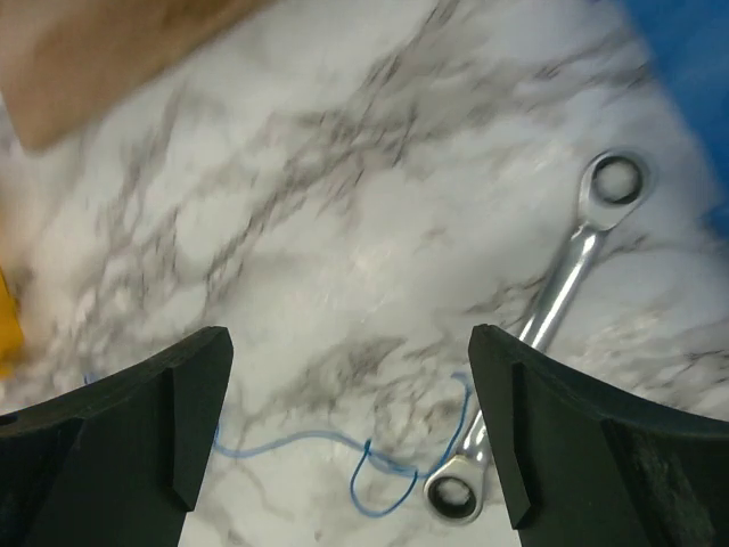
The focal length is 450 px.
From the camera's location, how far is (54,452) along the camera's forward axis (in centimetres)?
6.5

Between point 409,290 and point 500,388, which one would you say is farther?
point 409,290

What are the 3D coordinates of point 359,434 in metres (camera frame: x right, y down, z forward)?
(-0.005, 0.103, 0.291)

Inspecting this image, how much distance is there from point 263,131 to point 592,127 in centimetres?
19.4

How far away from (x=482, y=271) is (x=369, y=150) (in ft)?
0.32

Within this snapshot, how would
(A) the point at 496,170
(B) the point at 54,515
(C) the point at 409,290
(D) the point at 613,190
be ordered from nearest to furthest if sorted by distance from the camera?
1. (B) the point at 54,515
2. (D) the point at 613,190
3. (A) the point at 496,170
4. (C) the point at 409,290

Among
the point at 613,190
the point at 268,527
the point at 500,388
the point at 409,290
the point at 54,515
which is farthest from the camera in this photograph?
the point at 268,527

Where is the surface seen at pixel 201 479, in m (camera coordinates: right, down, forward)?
(-0.045, 0.054, 0.119)

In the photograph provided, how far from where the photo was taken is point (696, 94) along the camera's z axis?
20.2 centimetres

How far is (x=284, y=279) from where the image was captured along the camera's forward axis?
295mm

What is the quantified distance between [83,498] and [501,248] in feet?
0.73

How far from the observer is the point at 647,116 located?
0.22m

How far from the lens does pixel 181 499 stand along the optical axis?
0.356 ft

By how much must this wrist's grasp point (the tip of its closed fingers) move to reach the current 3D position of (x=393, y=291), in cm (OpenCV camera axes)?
(2.2, -1.0, 12.5)

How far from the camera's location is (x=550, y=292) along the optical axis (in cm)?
24.4

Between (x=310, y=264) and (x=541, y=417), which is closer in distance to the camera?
(x=541, y=417)

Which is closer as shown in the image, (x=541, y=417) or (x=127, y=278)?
(x=541, y=417)

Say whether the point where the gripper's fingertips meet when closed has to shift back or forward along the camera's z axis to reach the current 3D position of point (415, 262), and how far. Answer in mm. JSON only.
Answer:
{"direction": "forward", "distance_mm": 119}

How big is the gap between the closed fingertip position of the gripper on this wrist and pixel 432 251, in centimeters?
12.8

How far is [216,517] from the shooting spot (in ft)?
1.09

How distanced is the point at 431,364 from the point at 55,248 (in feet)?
1.01

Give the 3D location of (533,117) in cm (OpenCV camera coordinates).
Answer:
(9.0, -8.5, 24.1)

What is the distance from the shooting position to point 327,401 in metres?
0.29

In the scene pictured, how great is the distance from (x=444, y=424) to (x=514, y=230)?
0.12 m

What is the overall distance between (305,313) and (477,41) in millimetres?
191

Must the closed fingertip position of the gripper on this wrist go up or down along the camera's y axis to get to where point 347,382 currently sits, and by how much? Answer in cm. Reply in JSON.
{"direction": "down", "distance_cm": 4.9}

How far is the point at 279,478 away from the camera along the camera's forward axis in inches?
12.29
